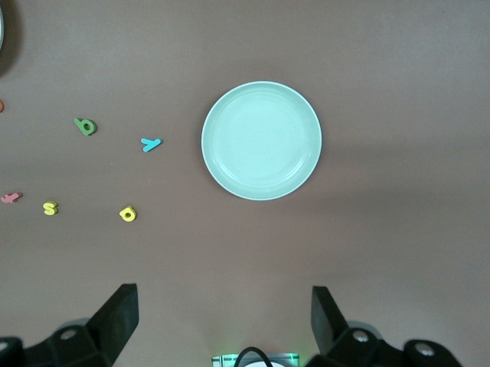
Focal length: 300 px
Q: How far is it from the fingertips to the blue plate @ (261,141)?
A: 14.7 inches
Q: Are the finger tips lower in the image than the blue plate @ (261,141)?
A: yes
